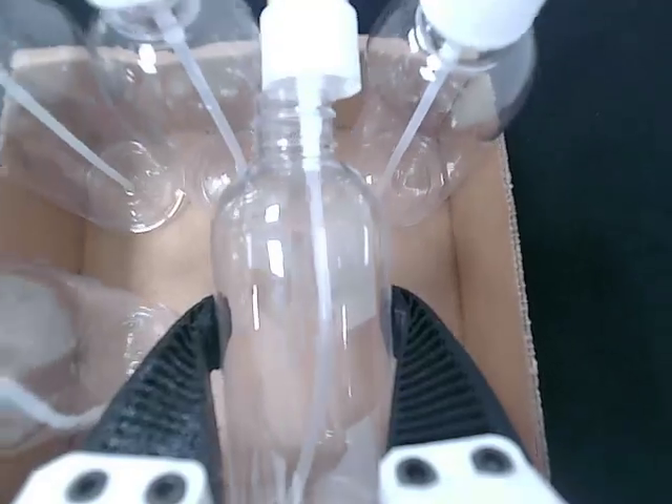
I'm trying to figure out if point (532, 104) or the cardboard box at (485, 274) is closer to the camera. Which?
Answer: the cardboard box at (485, 274)
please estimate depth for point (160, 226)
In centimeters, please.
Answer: 19.9 cm
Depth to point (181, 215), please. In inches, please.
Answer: 7.9 in
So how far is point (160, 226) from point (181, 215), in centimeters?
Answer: 0.9 cm
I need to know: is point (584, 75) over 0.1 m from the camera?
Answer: yes
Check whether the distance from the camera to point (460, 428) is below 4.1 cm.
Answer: no
